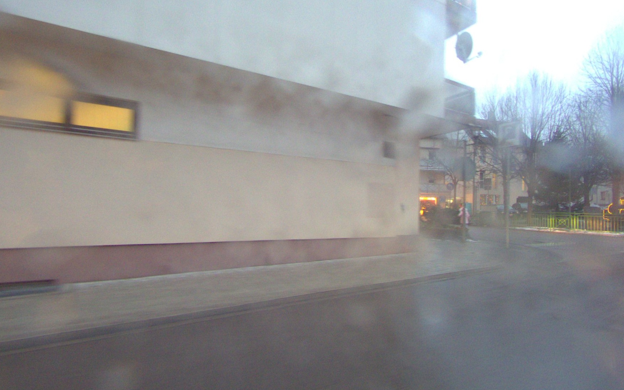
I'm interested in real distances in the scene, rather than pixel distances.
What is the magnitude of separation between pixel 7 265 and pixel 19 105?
2.42m

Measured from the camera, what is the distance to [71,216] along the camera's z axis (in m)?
5.71

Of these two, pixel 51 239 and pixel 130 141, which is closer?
pixel 51 239

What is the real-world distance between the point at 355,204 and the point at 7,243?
6.96m

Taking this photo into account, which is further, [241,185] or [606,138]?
[606,138]

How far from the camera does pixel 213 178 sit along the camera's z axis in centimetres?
706

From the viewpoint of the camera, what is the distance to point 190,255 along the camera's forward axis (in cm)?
679

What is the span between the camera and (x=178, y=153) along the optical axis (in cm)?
666

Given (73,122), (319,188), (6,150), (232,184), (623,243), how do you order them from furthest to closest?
(623,243)
(319,188)
(232,184)
(73,122)
(6,150)

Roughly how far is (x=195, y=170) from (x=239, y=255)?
1.94 meters

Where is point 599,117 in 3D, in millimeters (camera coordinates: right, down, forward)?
(17988, -4677, 22342)

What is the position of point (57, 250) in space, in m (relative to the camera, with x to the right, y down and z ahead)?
(-4.18, 0.88, 5.61)

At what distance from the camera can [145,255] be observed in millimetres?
6345

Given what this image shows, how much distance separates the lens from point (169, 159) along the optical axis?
6.55m

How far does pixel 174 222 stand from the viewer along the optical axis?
6593 millimetres

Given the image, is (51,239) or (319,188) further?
(319,188)

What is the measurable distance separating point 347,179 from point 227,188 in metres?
3.19

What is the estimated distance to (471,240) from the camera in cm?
1238

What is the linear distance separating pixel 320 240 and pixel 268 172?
210 cm

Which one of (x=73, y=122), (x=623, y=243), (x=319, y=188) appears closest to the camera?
(x=73, y=122)

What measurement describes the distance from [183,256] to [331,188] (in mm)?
3794

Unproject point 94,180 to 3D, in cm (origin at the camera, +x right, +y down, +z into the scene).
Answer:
(-374, -24, 590)

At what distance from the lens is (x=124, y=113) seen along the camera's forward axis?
625 centimetres
